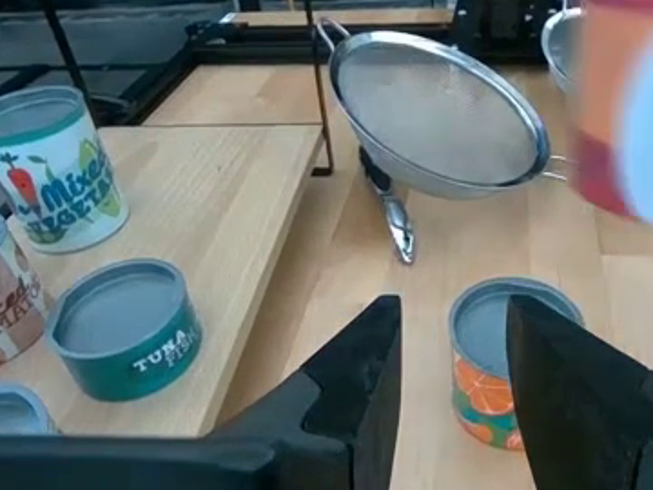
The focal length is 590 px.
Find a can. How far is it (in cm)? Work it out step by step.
Location: (31, 129)
Endpoints: (13, 93), (90, 246)
Span in the image = √((90 − 13)² + (246 − 93)²) = 171 px
True span ≈ 10.1 cm
Distance from the camera = focal length × true span ÷ span in the image = 590 × 10.1 ÷ 171 = 34.8 cm
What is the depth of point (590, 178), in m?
0.213
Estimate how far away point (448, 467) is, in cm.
28.4
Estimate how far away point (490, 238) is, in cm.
41.6
